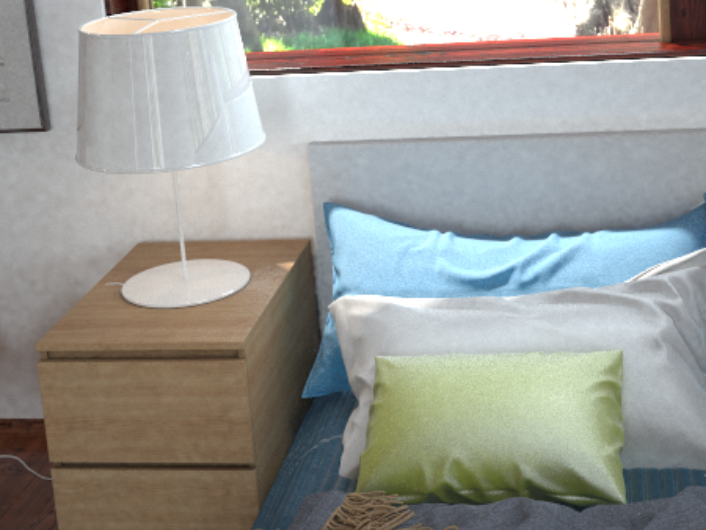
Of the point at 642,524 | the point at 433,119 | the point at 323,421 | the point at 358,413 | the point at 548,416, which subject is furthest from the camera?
the point at 433,119

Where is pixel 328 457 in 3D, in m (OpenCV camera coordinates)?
(-0.05, 0.36, 2.72)

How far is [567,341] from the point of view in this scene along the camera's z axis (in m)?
2.63

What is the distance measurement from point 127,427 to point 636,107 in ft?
4.23

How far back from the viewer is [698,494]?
216 centimetres

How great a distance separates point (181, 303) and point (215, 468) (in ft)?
1.13

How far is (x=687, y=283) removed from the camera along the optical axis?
8.87 ft

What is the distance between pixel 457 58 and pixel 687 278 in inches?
30.3

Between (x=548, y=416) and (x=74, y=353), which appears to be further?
(x=74, y=353)

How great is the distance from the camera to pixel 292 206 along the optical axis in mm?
3281

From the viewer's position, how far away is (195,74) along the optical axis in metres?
2.74

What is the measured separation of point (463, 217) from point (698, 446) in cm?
86

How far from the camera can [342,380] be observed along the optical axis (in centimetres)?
296

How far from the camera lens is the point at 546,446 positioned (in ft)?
7.94

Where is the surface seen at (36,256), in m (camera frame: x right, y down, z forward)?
(-0.78, -0.03, 3.45)

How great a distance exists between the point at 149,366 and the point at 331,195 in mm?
668

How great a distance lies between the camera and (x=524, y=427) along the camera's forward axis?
2.44 metres

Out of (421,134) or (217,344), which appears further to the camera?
(421,134)

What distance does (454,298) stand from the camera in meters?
2.80

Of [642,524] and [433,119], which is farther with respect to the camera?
[433,119]

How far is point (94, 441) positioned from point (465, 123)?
106 cm

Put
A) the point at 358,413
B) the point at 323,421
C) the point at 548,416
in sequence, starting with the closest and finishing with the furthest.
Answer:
the point at 548,416
the point at 358,413
the point at 323,421

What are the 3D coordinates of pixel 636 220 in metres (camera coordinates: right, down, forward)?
(0.64, -0.10, 3.10)
